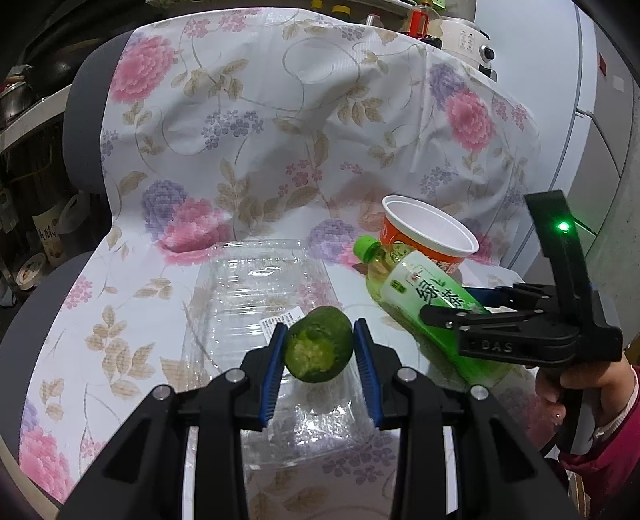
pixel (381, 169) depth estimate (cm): 31
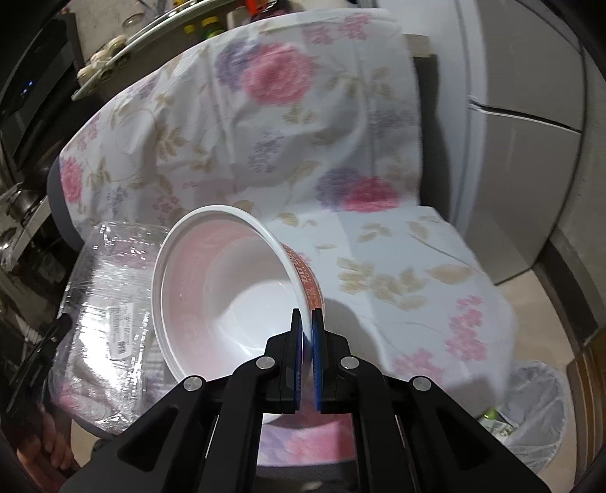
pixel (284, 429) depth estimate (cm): 17
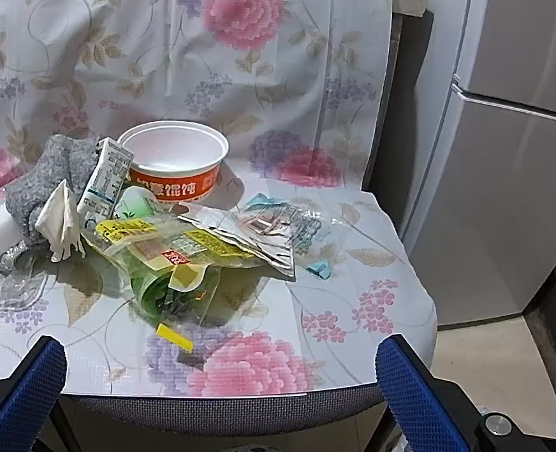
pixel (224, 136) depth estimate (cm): 56
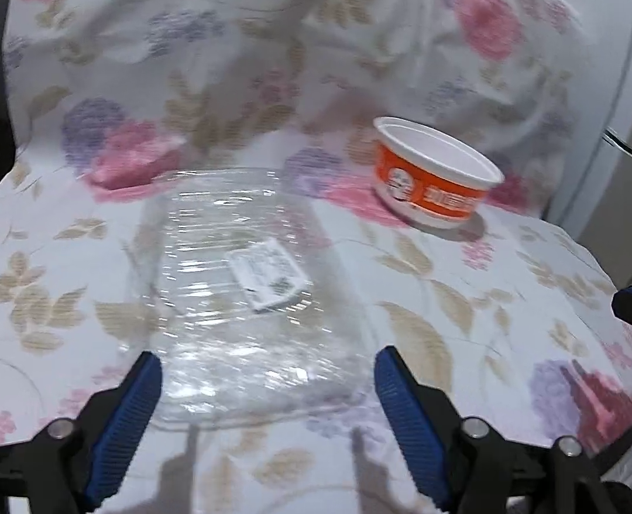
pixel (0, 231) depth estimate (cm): 24
